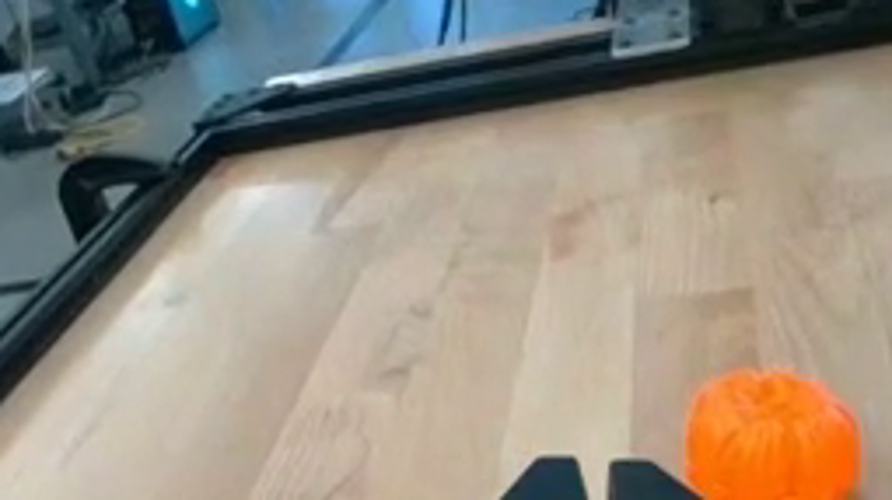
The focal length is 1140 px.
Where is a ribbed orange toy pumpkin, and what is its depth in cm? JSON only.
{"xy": [774, 435], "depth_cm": 32.6}
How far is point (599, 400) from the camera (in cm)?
43.0
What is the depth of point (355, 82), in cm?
83.2
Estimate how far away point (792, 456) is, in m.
0.32
